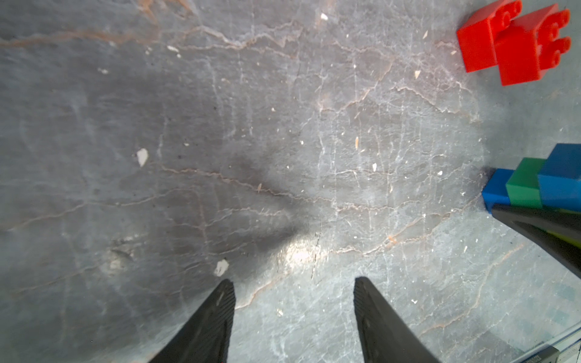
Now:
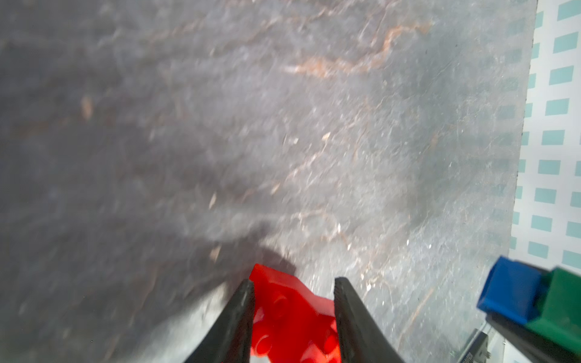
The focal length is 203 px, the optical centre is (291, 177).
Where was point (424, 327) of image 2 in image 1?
[509, 279]
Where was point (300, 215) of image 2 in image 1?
[461, 85]
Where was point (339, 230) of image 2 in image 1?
[477, 119]
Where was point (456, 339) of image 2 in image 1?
[529, 326]
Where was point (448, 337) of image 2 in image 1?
[524, 314]
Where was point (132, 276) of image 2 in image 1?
[383, 55]
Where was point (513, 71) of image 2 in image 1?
out of view
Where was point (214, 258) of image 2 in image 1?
[415, 77]
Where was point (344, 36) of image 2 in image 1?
out of view
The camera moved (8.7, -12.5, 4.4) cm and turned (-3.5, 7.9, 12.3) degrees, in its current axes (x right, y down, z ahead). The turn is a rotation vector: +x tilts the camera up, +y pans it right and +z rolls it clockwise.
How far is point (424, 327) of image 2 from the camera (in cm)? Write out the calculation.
Same point in image 1: (509, 279)
Lens distortion: small, but non-square pixels can throw off triangulation
Depth ~ 24.6 cm
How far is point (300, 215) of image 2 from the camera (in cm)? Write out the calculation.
Same point in image 1: (461, 85)
Lens distortion: small, but non-square pixels can throw off triangulation
Depth ~ 12.7 cm
